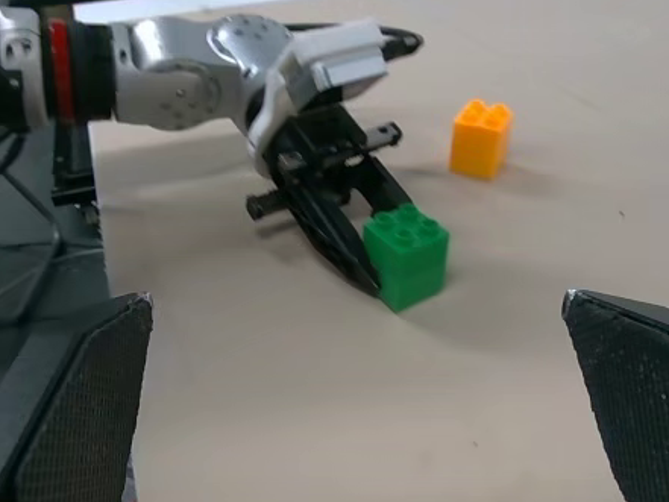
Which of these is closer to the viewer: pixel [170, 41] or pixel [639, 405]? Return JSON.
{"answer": "pixel [639, 405]"}
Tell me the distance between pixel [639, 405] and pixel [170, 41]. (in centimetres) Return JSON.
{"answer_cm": 30.9}
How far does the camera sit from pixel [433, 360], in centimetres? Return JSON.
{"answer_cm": 26.6}
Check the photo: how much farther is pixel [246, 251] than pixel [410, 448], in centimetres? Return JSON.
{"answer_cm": 10.0}
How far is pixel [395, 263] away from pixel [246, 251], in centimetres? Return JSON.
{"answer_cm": 9.3}
